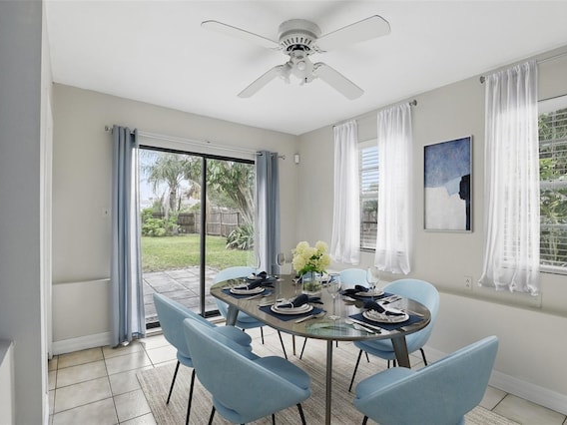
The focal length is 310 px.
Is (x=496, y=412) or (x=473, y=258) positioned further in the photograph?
(x=473, y=258)

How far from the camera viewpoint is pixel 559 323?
215cm

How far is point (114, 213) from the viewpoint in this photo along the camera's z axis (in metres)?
3.34

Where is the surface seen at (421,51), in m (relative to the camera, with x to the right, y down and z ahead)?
(1.09, -1.26, 2.40)

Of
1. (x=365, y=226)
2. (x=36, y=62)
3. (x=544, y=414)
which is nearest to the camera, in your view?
(x=36, y=62)

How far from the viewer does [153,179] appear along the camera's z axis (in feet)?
12.6

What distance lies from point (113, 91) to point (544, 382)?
15.2 ft

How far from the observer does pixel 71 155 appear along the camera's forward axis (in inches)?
128

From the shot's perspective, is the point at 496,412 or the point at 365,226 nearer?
the point at 496,412

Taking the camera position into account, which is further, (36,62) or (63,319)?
(63,319)

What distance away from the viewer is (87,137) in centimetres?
333

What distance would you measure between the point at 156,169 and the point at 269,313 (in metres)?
2.69

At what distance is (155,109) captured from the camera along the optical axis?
3720 mm

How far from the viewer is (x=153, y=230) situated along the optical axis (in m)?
3.82

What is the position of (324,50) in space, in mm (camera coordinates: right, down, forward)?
(278, -1079, 2062)

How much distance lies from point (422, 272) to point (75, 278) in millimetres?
3562

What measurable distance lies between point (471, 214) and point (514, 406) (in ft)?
4.99

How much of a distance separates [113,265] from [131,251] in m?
0.22

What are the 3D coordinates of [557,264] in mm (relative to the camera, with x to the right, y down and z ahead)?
(2129, 407, 2329)

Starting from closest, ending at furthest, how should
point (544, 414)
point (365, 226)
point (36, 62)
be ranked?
point (36, 62) → point (544, 414) → point (365, 226)

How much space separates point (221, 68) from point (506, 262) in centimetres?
294

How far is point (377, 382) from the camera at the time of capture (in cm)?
165

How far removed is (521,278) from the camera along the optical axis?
94.8 inches
